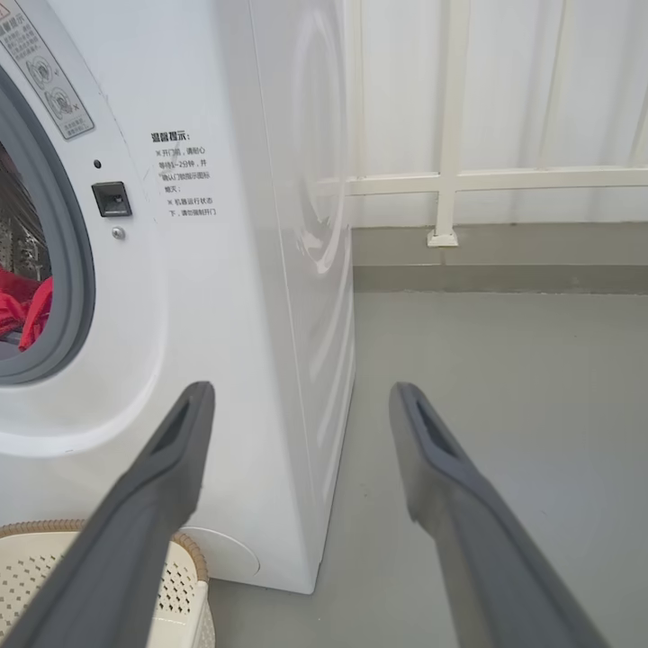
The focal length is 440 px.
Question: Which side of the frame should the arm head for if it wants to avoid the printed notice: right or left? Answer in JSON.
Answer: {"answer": "right"}

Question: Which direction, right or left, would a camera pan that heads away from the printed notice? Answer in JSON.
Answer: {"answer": "right"}

